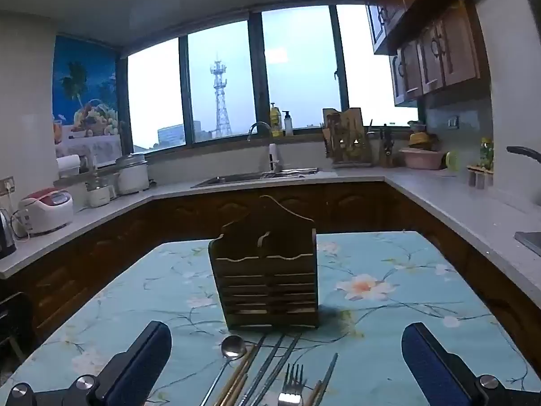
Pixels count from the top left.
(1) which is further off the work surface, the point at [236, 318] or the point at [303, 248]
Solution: point at [303, 248]
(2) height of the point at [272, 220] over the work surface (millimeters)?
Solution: 145
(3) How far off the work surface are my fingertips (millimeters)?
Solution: 178
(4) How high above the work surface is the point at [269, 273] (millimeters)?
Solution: 90
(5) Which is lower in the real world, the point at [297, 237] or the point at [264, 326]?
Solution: point at [264, 326]
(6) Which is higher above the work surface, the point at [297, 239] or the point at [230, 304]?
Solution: point at [297, 239]
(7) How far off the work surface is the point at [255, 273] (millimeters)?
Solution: 91
